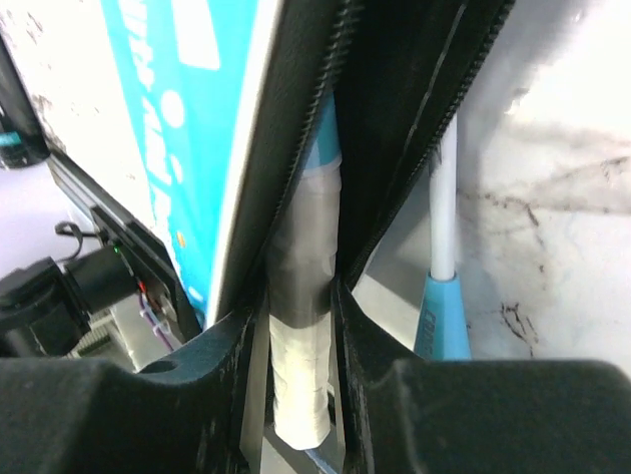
Who's farther from the camera here, point (239, 405) or point (407, 229)? Point (407, 229).
How far away does point (367, 54) sit from the point where this was shot, in centimetres? 11 cm.
Please give distance of point (172, 233) from point (239, 405). Use centimetres. 12 cm.
Estimate depth: point (172, 233). Use centimetres. 18 cm.
Please report the distance between the lens and point (507, 69). Use centimetres. 9 cm.
From the camera, how far is point (245, 122), in centimetres? 9 cm.
How far into the scene is point (68, 245), counting from the camera, in centimetres? 68 cm.
